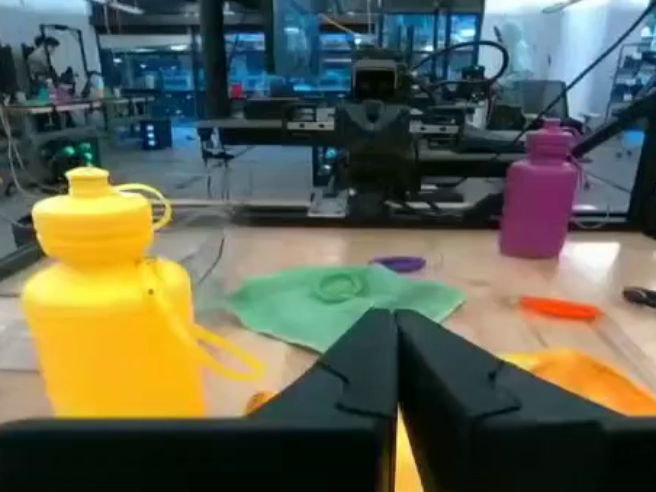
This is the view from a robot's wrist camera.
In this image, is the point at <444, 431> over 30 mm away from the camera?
Yes.
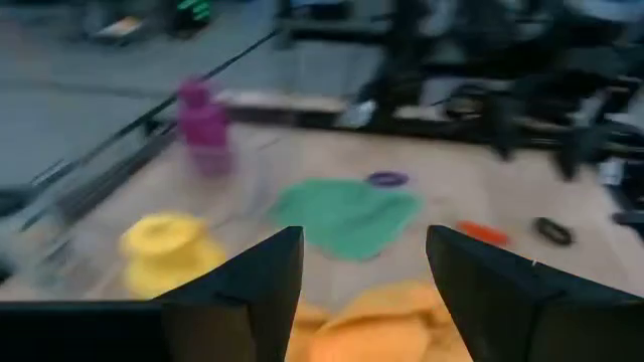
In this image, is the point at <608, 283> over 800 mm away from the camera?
No.
